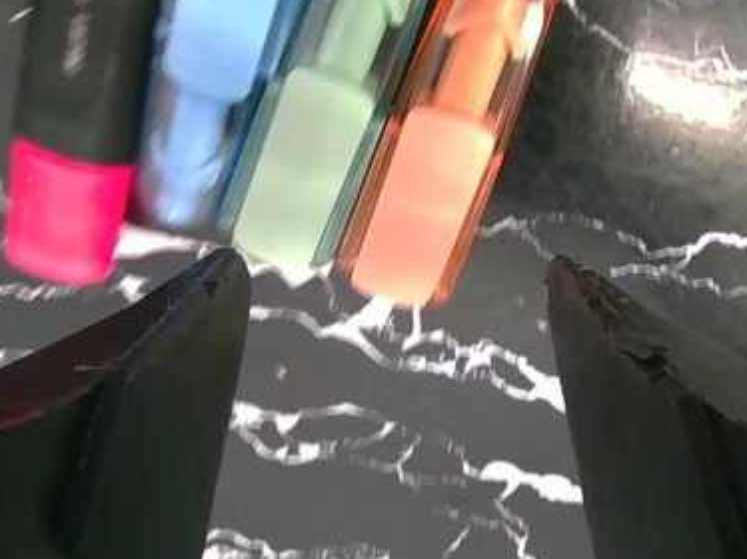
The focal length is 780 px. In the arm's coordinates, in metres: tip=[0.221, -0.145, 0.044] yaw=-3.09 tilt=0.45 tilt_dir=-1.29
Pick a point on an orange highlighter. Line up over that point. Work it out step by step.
Orange highlighter: pixel (458, 116)
Going straight down, the gripper lands at: (412, 222)
Offset right in the image: about 0.009 m
Offset up in the image: about 0.025 m
Image right, in the arm's axes = (cos(yaw), sin(yaw)) = (cos(-3.09), sin(-3.09)) = (-0.999, -0.052)
Image up, in the arm's axes = (-sin(yaw), cos(yaw)) = (0.052, -0.999)
Move = offset right * image right + offset up * image up = 0.009 * (-0.999, -0.052) + 0.025 * (0.052, -0.999) = (-0.008, -0.025) m
Goal = tip + move = (0.221, -0.145) + (-0.008, -0.025) = (0.213, -0.170) m
Length of the move = sqrt((-0.008)^2 + (-0.025)^2) = 0.026 m
Lined up already (within 0.02 m)? 0.026 >= 0.02, so no
